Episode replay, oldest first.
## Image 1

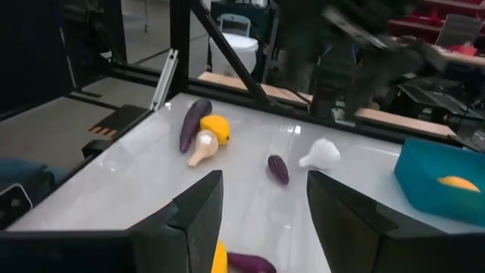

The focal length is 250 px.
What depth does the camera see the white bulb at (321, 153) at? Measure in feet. Approximately 1.4 feet.
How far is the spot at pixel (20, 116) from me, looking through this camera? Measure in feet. Approximately 6.3 feet.
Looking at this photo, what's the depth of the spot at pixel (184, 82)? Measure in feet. Approximately 2.0 feet.
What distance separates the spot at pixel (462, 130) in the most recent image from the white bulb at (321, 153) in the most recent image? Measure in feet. Approximately 6.9 feet.
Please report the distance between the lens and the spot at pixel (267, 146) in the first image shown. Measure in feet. Approximately 1.6 feet.
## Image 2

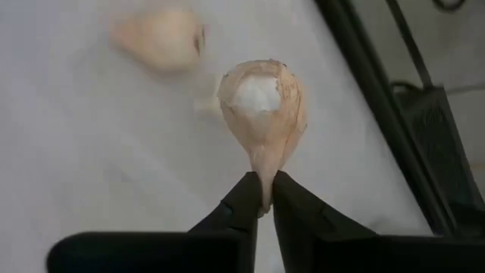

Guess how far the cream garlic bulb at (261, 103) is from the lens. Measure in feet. Approximately 0.3 feet.
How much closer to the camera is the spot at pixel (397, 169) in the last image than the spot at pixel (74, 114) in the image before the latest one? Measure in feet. 5.8 feet.
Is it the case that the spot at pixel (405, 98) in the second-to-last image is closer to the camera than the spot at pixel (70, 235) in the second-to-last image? No.
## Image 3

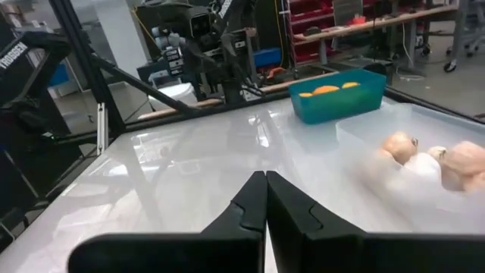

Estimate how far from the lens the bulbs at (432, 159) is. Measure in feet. Approximately 0.9 feet.
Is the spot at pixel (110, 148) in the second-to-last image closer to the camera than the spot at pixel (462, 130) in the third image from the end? Yes.
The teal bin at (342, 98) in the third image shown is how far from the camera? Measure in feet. Approximately 1.7 feet.
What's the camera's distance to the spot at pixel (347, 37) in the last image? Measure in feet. Approximately 11.8 feet.
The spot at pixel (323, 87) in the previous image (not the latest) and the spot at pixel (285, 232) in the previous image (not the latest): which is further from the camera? The spot at pixel (323, 87) in the previous image (not the latest).
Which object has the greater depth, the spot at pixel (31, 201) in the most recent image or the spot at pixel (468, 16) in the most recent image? The spot at pixel (468, 16) in the most recent image.
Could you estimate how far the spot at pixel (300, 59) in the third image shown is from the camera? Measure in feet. Approximately 12.3 feet.
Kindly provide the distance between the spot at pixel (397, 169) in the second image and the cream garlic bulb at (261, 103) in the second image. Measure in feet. Approximately 0.8 feet.
